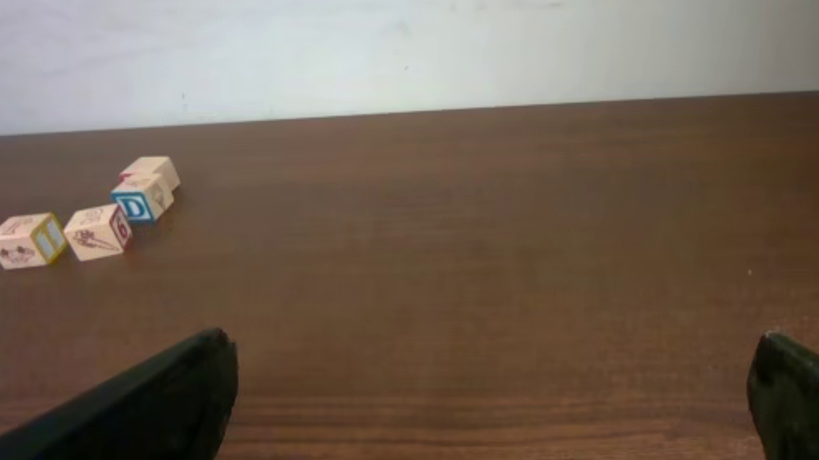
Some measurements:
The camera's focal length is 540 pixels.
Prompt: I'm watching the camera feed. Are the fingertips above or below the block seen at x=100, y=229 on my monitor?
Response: below

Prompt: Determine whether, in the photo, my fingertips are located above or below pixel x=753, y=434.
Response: above

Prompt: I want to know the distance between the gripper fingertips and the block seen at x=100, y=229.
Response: roughly 0.428 metres

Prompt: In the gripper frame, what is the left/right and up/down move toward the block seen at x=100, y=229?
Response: left: 0.298 metres, then down: 0.143 metres

